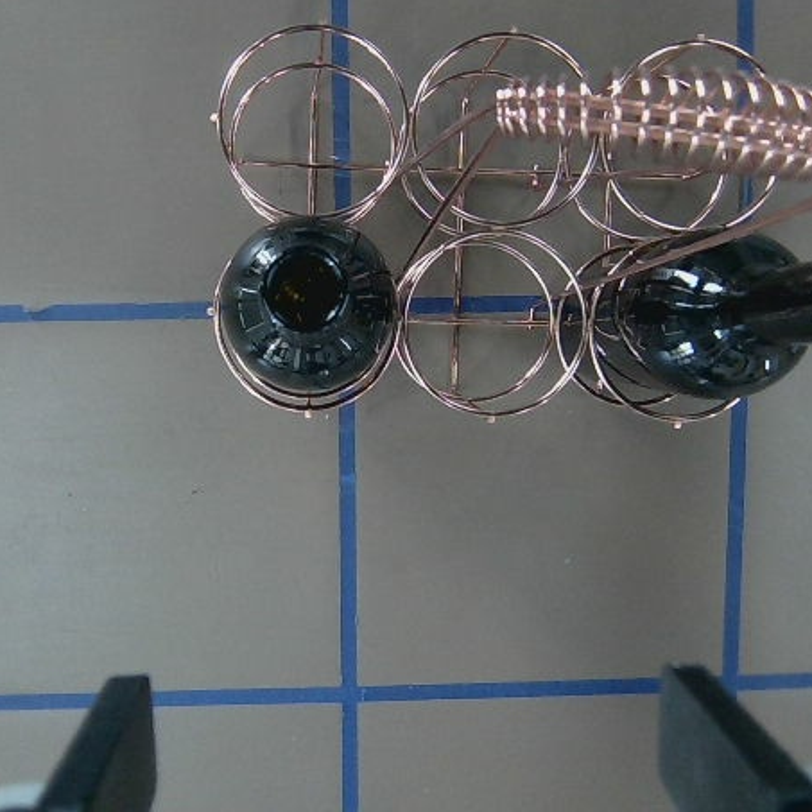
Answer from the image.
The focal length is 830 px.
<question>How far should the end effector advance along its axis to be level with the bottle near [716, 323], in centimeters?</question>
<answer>16.6 cm</answer>
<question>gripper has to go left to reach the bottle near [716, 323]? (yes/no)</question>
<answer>No</answer>
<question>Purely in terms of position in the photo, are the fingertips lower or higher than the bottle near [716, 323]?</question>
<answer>Lower</answer>
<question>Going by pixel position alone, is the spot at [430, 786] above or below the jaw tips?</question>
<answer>Below</answer>
